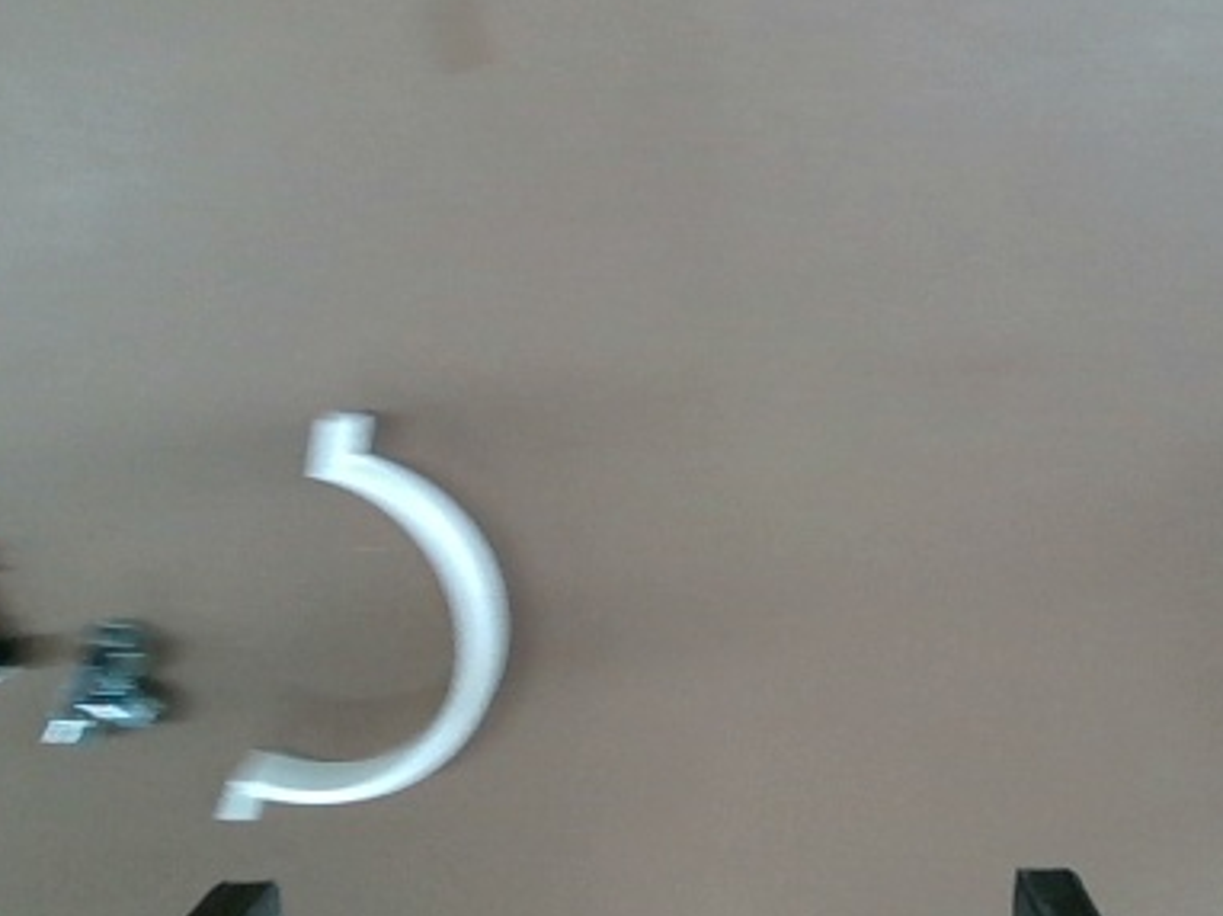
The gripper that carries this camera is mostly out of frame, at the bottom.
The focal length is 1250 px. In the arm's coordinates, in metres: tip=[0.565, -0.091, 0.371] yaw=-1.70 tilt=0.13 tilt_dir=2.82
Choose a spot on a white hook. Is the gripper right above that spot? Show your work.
White hook: pixel (485, 626)
Where the gripper would land: (731, 390)
Offset right in the picture: about -0.110 m
Offset up in the picture: about -0.101 m
Picture right, in the arm's axes = (cos(yaw), sin(yaw)) = (cos(-1.70), sin(-1.70)) = (-0.129, -0.992)
Picture up, in the arm's axes = (-sin(yaw), cos(yaw)) = (0.992, -0.129)
Move = offset right * picture right + offset up * picture up = -0.110 * (-0.129, -0.992) + (-0.101) * (0.992, -0.129) = (-0.086, 0.122) m
Goal = tip + move = (0.565, -0.091) + (-0.086, 0.122) = (0.479, 0.031) m
Length of the move = sqrt((-0.086)^2 + 0.122^2) = 0.149 m
Lined up (within 0.02 m)? 0.149 >= 0.02, so no
